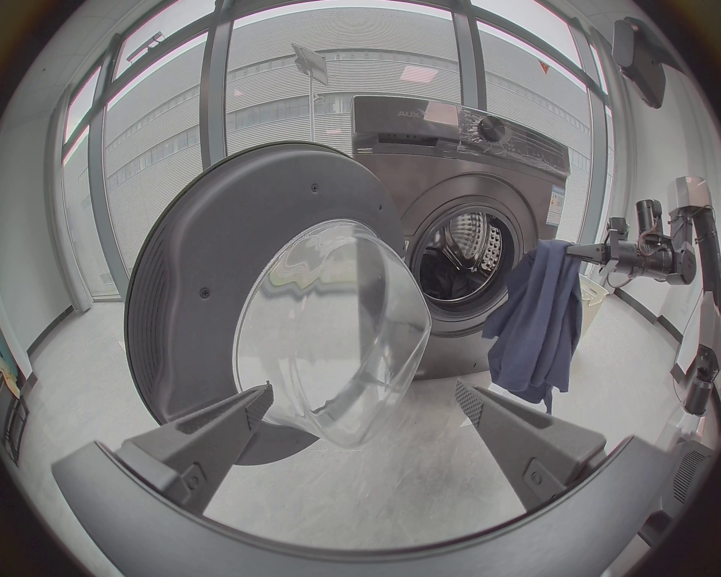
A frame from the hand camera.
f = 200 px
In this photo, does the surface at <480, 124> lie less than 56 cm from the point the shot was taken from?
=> yes
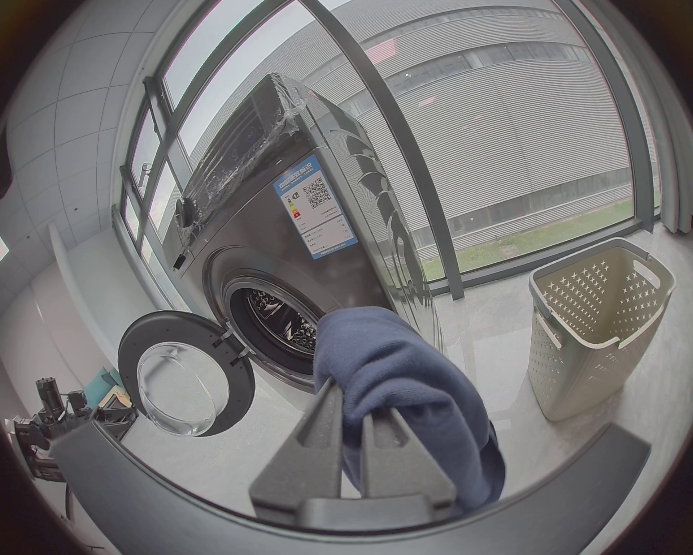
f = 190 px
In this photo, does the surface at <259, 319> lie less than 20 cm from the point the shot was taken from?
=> no
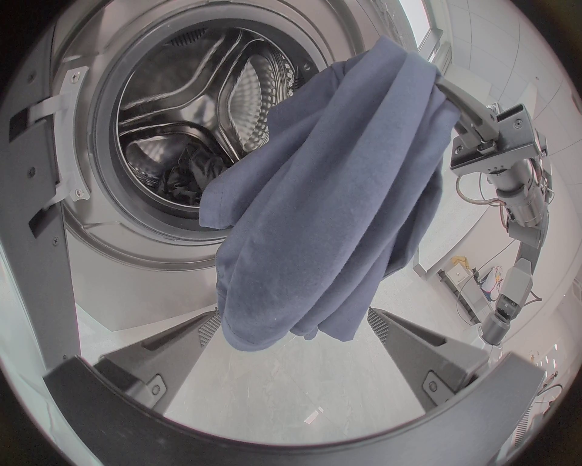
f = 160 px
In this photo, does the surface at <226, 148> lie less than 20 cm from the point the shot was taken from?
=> no
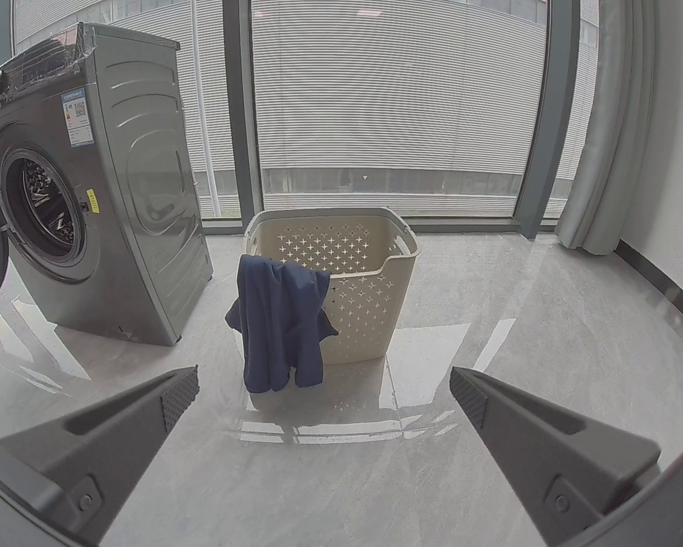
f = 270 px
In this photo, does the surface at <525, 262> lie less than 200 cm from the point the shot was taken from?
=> yes
